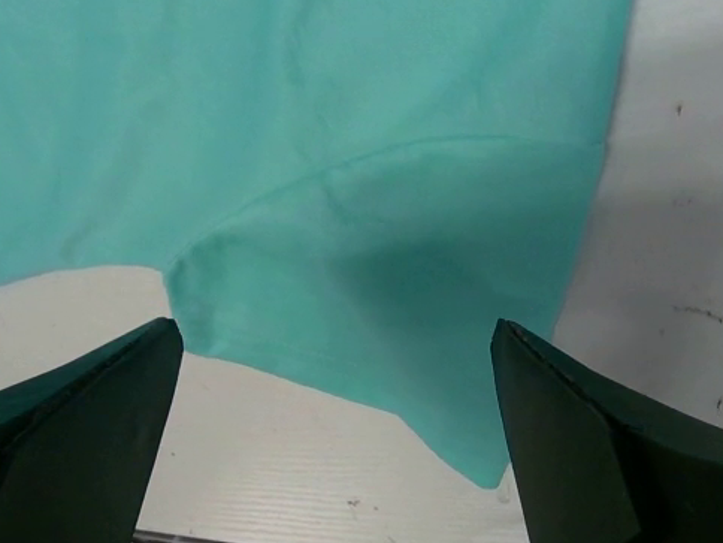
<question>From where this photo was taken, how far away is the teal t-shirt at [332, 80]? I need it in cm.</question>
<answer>19.7 cm</answer>
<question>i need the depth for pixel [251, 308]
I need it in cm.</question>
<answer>25.7 cm</answer>
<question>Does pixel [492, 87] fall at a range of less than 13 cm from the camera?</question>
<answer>no</answer>
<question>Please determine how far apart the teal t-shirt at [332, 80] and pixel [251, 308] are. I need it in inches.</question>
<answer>4.2 in</answer>
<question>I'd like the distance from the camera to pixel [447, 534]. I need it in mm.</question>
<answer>276 mm</answer>
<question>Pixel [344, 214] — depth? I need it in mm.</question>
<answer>219 mm</answer>
